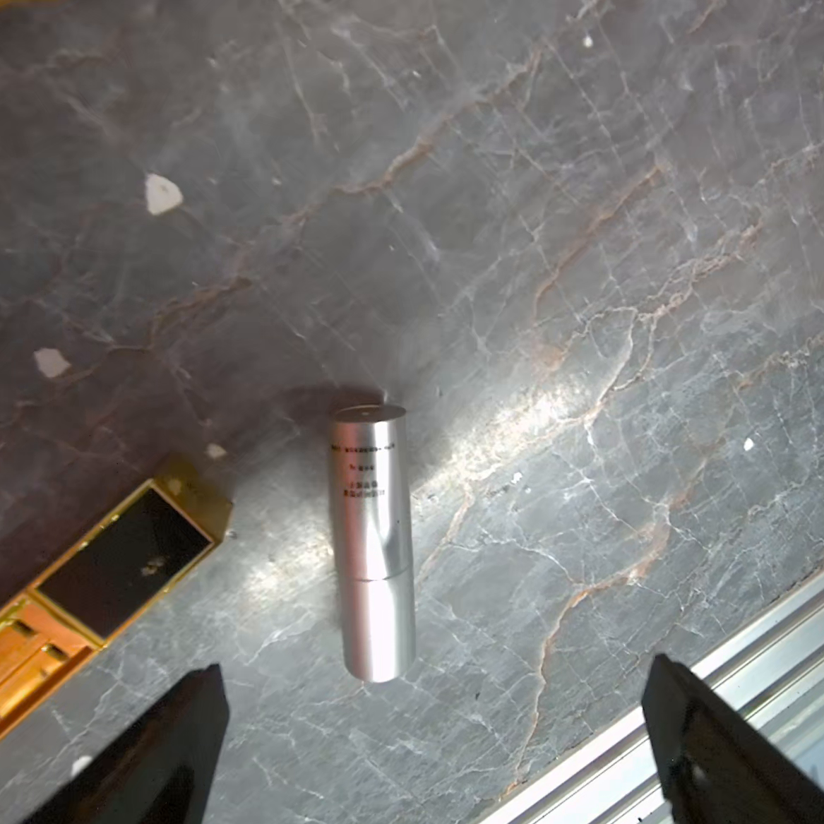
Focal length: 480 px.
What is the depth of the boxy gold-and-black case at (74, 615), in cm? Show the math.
Actual span ≈ 2.2 cm
Opposite edges: (38, 576), (102, 647)
Span in pixels = √((102 − 38)² + (647 − 576)²) = 96 px
Distance = focal length × actual span ÷ span in pixels = 480 × 2.2 ÷ 96 = 11.0 cm
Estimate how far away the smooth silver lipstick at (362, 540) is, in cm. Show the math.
Actual span ≈ 2.3 cm
Opposite edges: (333, 542), (411, 538)
Span in pixels = √((411 − 333)² + (542 − 538)²) = 78 px
Distance = focal length × actual span ÷ span in pixels = 480 × 2.3 ÷ 78 = 14.2 cm
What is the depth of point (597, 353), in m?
0.164
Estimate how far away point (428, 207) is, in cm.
13.8
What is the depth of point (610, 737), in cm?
20.7
